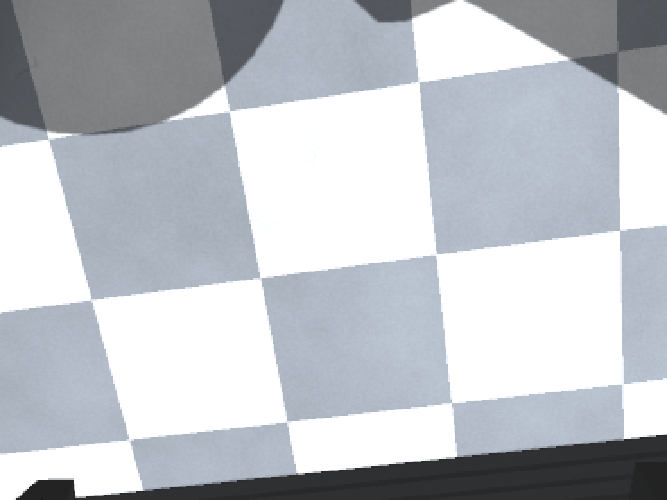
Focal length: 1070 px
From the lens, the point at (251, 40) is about 25.0 cm away.
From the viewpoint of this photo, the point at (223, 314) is 28.1 cm away.
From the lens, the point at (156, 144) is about 26.0 cm away.
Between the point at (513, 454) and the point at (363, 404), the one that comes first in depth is the point at (363, 404).
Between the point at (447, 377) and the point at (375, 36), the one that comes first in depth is the point at (375, 36).
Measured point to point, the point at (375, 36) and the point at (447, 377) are 9.5 cm apart.
